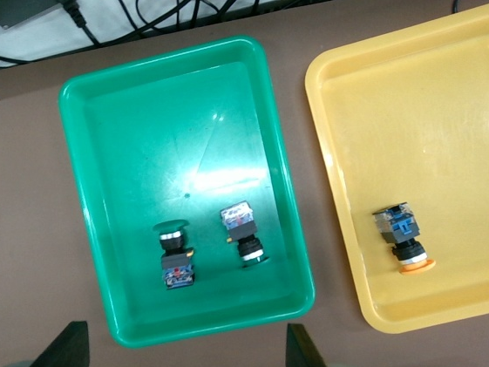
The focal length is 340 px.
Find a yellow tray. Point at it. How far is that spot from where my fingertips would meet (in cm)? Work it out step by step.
Where the fingertips would meet: pixel (190, 332), depth ≈ 16.4 cm
Yellow tray: pixel (333, 147), depth ≈ 38.2 cm
Forward = object depth − fingertip depth = 38.2 − 16.4 = 21.8 cm
Right of the fingertips ≈ 14.7 cm
Down from the fingertips ≈ -13.0 cm
Straight-line distance = √(forward² + right² + down²) = √(21.8² + 14.7² + (-13.0)²) = 29.3 cm
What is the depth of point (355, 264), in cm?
38.6
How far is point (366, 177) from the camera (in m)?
0.405
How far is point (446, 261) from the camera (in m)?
0.405
